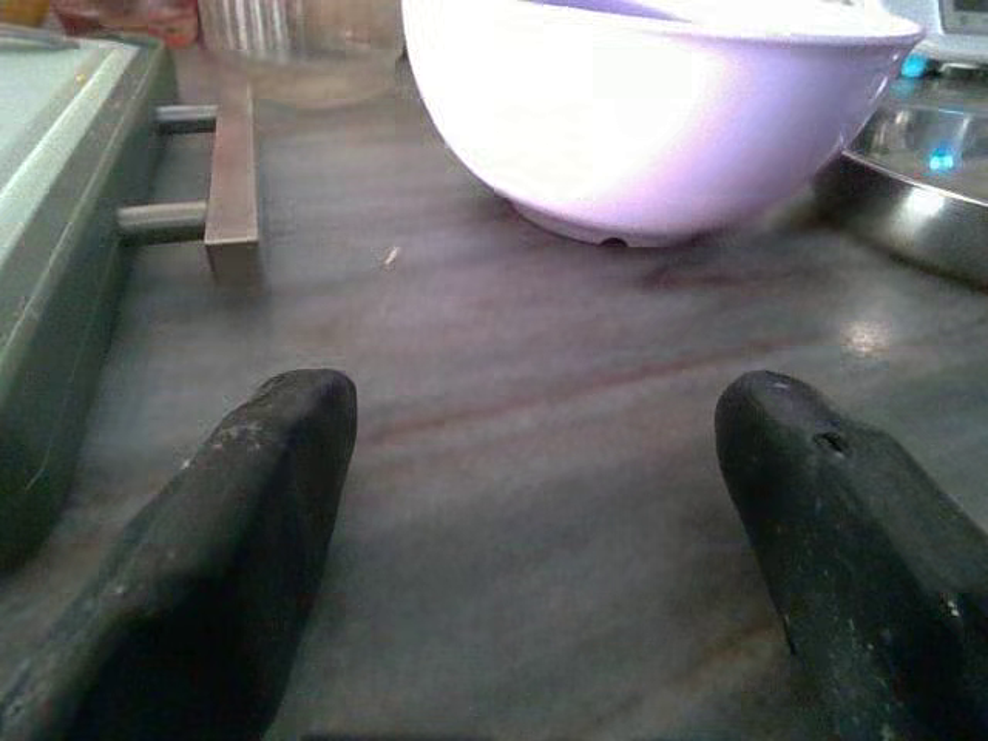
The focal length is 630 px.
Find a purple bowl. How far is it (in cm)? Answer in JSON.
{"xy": [650, 108], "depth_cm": 13.3}
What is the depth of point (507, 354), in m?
0.13
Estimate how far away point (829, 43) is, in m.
0.12
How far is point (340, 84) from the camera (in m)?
0.28
